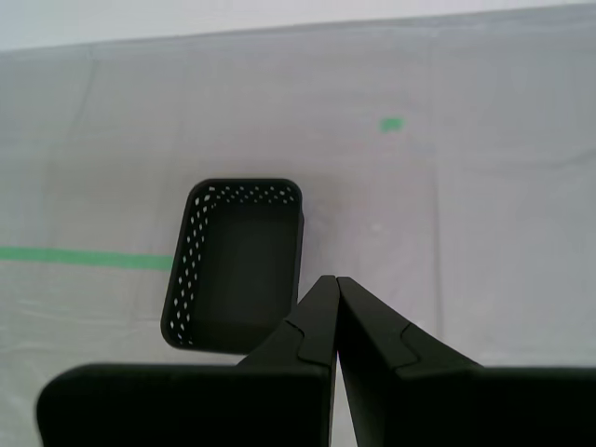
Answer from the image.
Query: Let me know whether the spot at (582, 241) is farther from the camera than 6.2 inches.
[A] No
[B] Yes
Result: B
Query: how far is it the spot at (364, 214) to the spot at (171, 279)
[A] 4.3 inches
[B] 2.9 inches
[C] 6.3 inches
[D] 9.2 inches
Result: D
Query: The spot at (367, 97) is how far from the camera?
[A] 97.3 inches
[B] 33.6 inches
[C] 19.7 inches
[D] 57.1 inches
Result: C
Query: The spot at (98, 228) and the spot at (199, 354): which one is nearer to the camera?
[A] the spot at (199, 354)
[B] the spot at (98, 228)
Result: A
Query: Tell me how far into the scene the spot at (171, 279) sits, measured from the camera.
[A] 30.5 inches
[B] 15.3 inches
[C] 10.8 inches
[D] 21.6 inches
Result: B
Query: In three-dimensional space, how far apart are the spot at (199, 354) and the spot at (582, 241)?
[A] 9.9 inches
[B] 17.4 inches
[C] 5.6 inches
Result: B
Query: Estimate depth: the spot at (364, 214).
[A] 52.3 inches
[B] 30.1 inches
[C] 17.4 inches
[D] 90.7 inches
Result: C
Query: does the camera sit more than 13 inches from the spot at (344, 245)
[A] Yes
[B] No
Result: A
